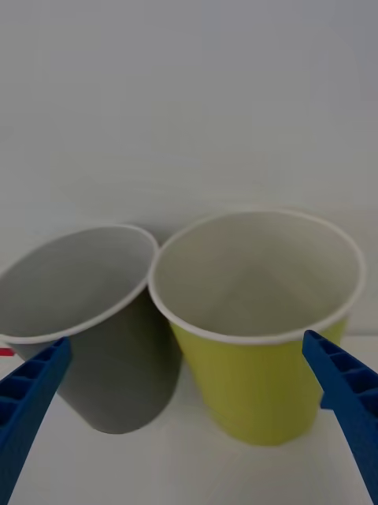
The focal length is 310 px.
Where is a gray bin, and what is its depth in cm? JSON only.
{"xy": [124, 361], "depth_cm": 33.7}
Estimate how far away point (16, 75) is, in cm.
35.3
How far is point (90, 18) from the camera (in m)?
0.317
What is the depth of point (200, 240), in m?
0.384
